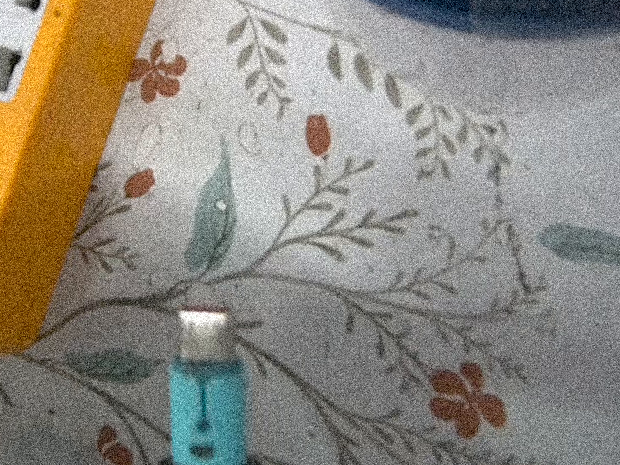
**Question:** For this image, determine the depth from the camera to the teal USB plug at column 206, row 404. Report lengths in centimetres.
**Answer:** 7.9

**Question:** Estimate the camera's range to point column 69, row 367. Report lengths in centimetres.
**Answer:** 14.8

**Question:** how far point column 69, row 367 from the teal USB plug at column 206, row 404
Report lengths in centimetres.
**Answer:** 8.7

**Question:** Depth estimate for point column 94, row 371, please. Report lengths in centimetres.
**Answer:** 14.7

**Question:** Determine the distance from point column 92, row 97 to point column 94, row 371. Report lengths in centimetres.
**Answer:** 6.8

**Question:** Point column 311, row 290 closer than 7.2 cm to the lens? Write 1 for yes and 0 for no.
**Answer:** 0

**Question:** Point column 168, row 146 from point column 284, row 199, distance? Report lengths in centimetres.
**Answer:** 3.5

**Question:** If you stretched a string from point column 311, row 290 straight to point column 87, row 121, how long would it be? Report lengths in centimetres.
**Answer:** 7.0

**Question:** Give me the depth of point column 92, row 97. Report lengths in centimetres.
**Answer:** 13.8

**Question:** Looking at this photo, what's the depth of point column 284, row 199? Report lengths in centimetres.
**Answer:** 14.0

